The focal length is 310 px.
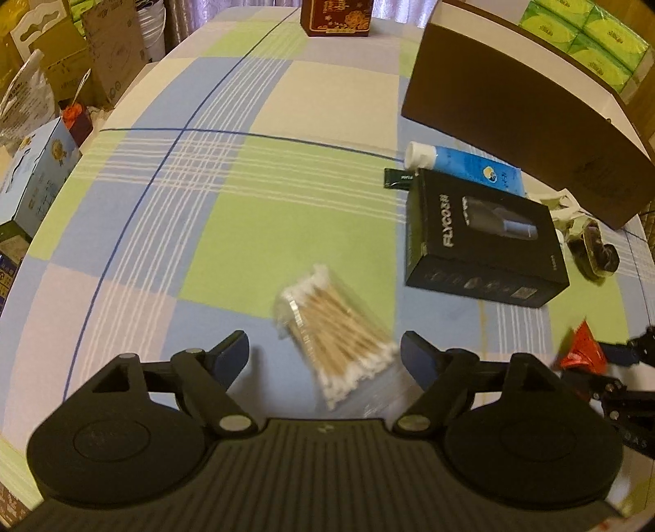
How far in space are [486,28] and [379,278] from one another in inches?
17.81

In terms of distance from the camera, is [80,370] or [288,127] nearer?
[80,370]

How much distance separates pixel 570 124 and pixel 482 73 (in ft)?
0.350

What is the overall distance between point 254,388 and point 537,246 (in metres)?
0.220

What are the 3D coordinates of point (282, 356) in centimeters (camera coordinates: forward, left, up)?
(18.1, 2.7, -5.8)

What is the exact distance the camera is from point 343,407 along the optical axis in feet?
0.556

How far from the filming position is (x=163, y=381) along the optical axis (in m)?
0.085

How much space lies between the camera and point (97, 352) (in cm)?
16.4

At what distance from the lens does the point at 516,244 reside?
18.6 centimetres

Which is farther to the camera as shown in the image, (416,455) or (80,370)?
(80,370)

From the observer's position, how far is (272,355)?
18.1 cm

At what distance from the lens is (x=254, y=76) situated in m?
0.326

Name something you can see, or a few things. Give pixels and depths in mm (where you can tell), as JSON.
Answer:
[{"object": "swab pack", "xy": [336, 340]}, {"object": "checked cloth", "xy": [229, 229], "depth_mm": 222}, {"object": "red packet", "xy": [579, 348], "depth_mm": 165}, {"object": "big brown box", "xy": [528, 123], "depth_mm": 238}, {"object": "blue tube", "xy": [471, 166], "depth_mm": 261}, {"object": "black box", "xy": [483, 242], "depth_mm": 184}]

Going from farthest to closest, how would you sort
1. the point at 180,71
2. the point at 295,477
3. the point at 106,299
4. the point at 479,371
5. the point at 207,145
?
the point at 180,71
the point at 207,145
the point at 106,299
the point at 479,371
the point at 295,477

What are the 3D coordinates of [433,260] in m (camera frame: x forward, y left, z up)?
(0.180, -0.066, 0.001)

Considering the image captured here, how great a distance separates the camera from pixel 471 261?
177mm

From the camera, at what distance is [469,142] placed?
0.297 metres
